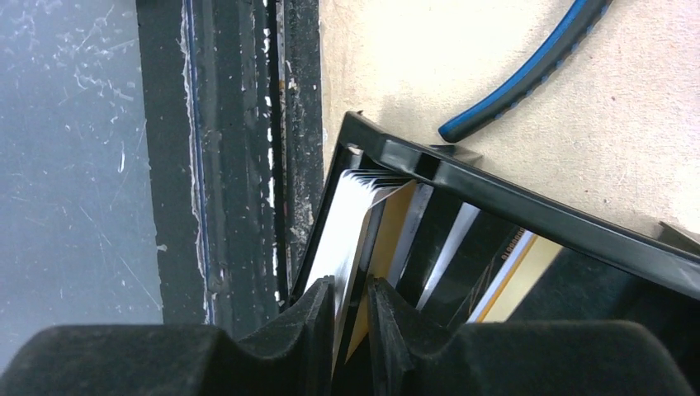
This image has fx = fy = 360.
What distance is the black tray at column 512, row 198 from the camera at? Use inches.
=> Somewhere near 3.9in.
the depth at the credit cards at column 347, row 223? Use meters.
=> 0.133m.
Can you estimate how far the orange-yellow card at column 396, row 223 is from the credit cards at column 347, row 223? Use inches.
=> Close to 1.1in.
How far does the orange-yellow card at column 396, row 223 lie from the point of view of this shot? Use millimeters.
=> Depth: 151mm.
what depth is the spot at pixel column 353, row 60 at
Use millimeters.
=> Its depth is about 197mm.
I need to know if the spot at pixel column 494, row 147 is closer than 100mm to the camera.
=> no
